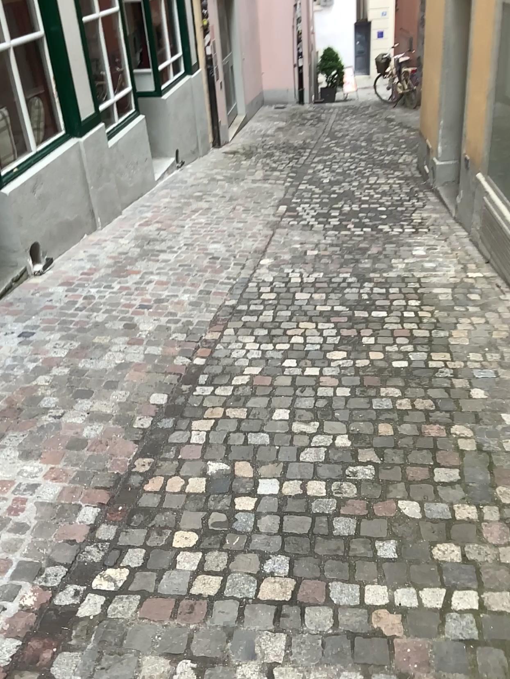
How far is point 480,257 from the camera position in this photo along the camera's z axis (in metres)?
4.61

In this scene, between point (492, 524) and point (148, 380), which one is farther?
point (148, 380)

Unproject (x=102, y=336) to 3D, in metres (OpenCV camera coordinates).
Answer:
(-0.87, -0.02, 3.73)

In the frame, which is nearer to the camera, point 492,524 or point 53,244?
point 492,524

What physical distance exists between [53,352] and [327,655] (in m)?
2.33

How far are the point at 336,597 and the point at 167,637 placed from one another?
51 cm

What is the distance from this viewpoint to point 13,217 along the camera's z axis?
183 inches

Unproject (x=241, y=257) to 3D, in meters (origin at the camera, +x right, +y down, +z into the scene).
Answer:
(-0.10, -0.61, 4.82)

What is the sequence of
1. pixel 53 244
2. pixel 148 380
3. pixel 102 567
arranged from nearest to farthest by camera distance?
pixel 102 567 → pixel 148 380 → pixel 53 244

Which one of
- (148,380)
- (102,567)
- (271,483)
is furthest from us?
(148,380)

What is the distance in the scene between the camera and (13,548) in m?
2.24

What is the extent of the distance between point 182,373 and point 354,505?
4.28ft

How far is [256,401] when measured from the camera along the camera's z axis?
3088mm

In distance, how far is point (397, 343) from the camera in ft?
11.6

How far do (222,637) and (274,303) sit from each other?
2508 mm

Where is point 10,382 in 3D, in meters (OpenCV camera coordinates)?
(-1.22, 0.22, 3.28)

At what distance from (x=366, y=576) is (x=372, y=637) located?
0.75 ft

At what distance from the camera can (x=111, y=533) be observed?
7.55 ft

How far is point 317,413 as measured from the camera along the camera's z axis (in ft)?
9.70

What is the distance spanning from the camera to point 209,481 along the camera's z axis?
2.56 m

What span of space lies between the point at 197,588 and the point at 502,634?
0.90m

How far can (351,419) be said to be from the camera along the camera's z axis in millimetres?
2890
